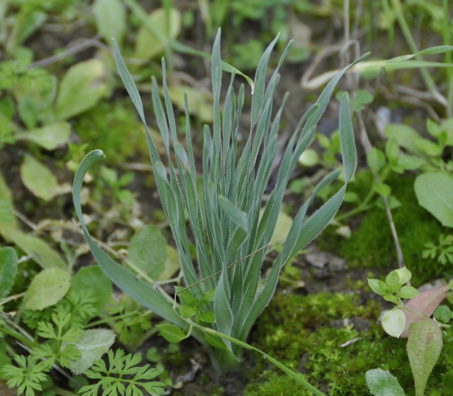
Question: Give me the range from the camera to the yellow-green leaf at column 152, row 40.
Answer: Roughly 42.8 centimeters

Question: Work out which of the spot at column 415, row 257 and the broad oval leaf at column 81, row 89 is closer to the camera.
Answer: The spot at column 415, row 257

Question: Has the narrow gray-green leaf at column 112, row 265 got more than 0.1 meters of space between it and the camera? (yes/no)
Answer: Yes

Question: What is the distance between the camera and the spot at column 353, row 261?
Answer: Roughly 33.8 centimeters

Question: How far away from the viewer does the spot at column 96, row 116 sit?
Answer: Roughly 40.5 centimeters

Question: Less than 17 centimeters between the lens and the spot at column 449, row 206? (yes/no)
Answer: No

